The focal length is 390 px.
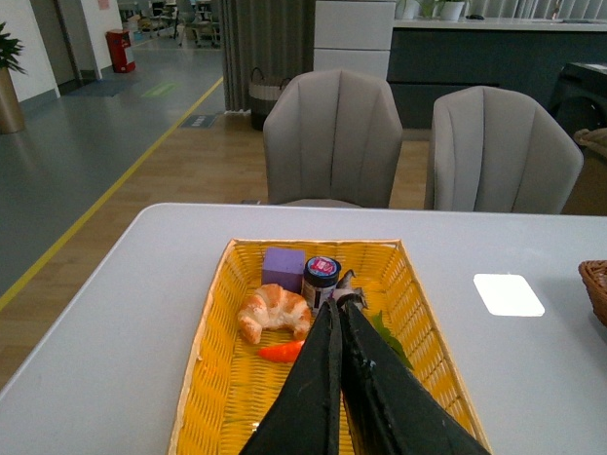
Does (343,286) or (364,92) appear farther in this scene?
(364,92)

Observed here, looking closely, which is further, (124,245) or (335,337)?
(124,245)

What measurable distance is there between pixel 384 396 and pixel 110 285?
2.165ft

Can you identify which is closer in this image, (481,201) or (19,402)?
(19,402)

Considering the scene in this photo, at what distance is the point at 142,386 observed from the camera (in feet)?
1.534

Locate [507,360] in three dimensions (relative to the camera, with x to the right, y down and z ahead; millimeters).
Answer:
(269, 176, 509)

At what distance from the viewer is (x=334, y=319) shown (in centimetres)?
8.8

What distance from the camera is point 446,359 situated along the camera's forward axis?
1.413 ft

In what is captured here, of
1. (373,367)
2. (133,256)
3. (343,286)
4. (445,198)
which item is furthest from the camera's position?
(445,198)

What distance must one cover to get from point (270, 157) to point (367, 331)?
118.6cm

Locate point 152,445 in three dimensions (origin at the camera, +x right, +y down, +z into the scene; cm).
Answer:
(-16.0, 23.1, 40.3)

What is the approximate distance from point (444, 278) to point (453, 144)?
0.595 m

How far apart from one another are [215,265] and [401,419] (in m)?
0.646

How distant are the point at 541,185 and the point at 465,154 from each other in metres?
0.250

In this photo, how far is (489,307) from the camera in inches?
23.51

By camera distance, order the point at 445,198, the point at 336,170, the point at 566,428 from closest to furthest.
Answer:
the point at 566,428
the point at 445,198
the point at 336,170

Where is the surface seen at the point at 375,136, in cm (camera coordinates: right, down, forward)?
(21.8, -27.4, 118.1)

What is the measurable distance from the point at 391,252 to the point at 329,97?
723 millimetres

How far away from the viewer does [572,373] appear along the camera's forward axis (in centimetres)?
49.3

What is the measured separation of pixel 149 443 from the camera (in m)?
0.406

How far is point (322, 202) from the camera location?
1.390 meters

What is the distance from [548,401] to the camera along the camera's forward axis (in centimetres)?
45.6

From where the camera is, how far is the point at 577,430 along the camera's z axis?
1.402 ft
